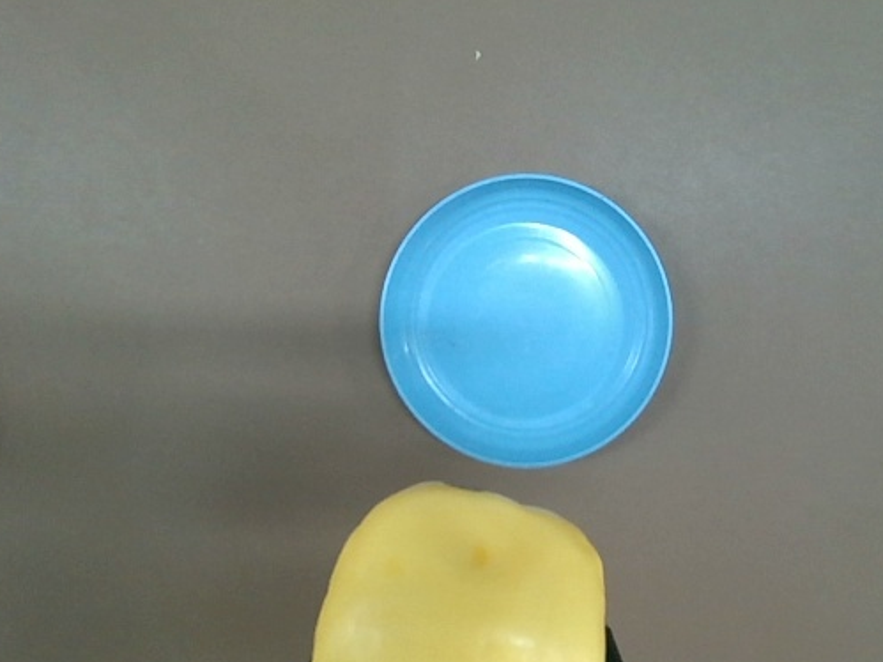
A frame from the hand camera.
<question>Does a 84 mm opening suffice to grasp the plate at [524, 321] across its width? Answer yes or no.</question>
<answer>No</answer>
